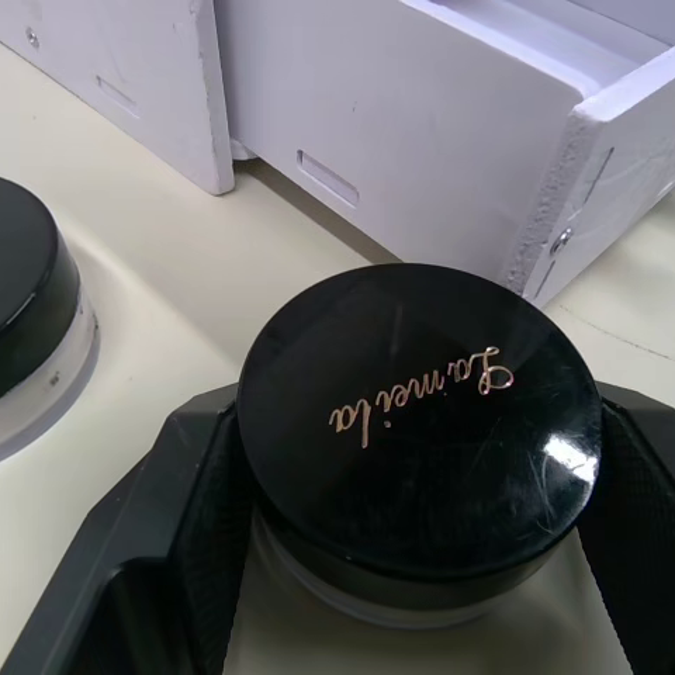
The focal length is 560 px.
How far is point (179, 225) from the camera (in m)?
0.137
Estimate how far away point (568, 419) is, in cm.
7.5
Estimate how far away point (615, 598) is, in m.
0.075
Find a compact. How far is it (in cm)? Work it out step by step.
Pixel: (421, 411)
Edge pixels: (243, 445), (599, 445)
Size in pixels = 599 − 243 = 356 px
Actual size ≈ 4.7 cm
Distance from the camera = focal length × actual size / size in pixels = 560 × 4.7 / 356 = 7.4 cm
